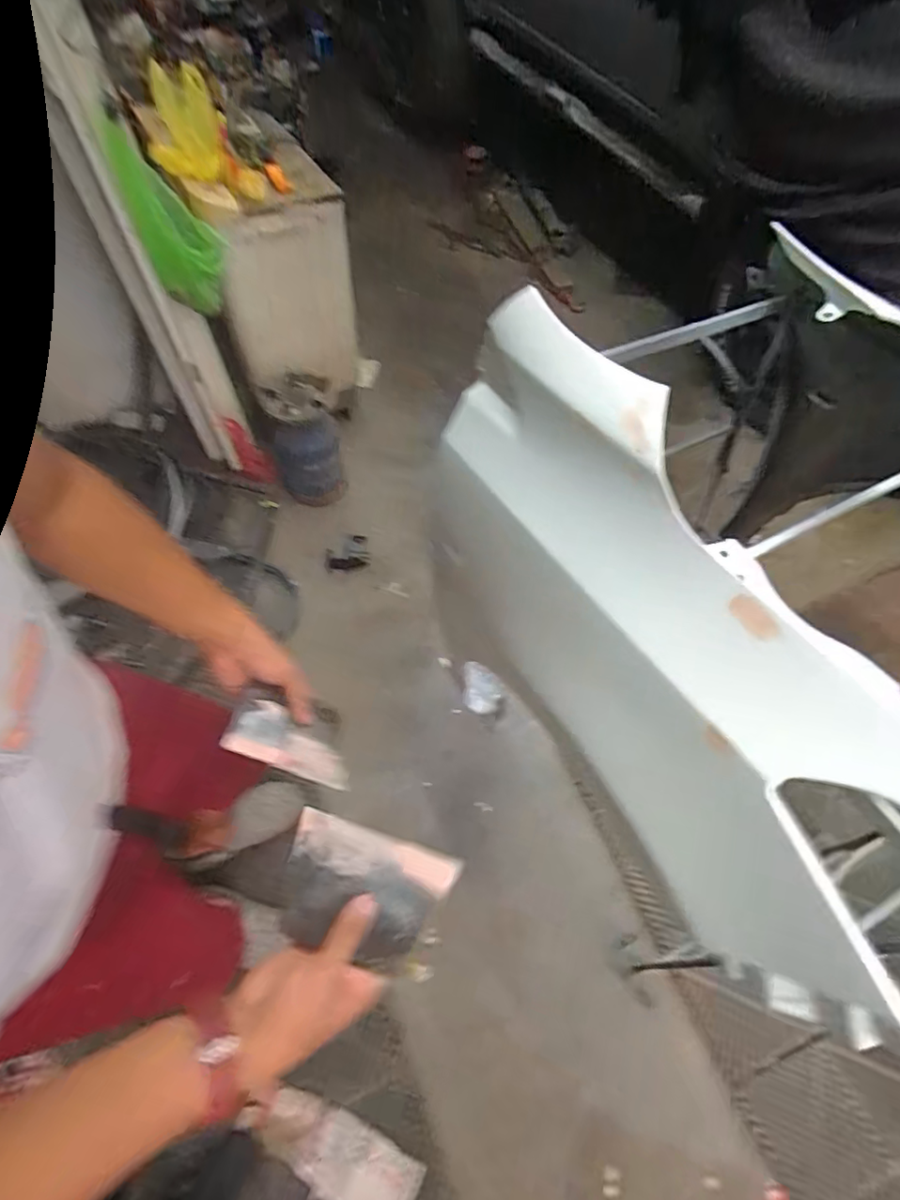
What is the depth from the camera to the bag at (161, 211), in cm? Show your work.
Edges: (103, 113), (213, 317)
True size parallel to the image plane ≈ 53.3 cm
Size in pixels = √((213 − 103)² + (317 − 113)²) = 232 px
Focal length ≈ 570 px
Depth = focal length × true size ÷ size in pixels = 570 × 53.3 ÷ 232 = 131.0 cm
